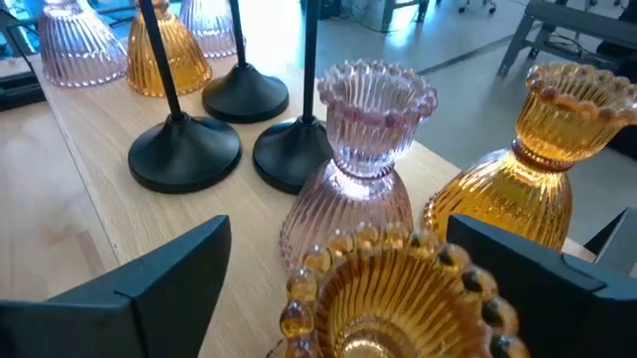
Relative to the surface at (130, 126), the surface at (320, 49) is further back by 255.7 cm.
Relative to the surface at (272, 261), the surface at (358, 27) is further back by 308.4 cm.
Relative to the surface at (381, 86), the surface at (155, 235) is further back by 5.2 cm.
